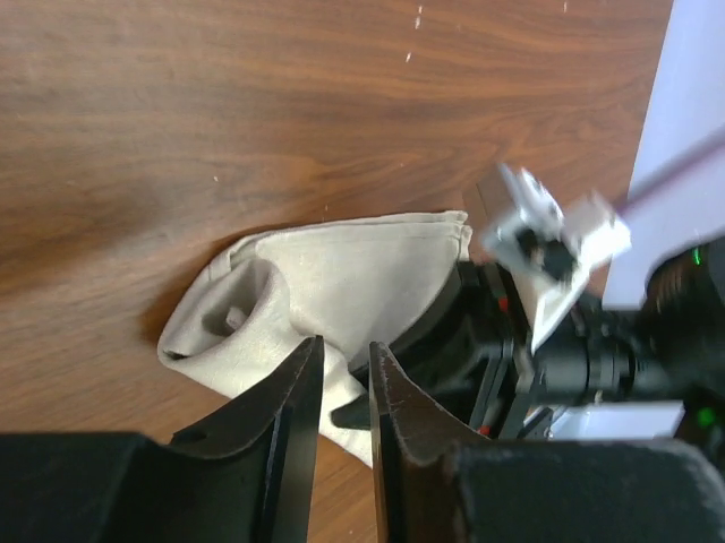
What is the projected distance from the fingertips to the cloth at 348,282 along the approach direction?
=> ~98 mm
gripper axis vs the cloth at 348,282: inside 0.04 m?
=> no
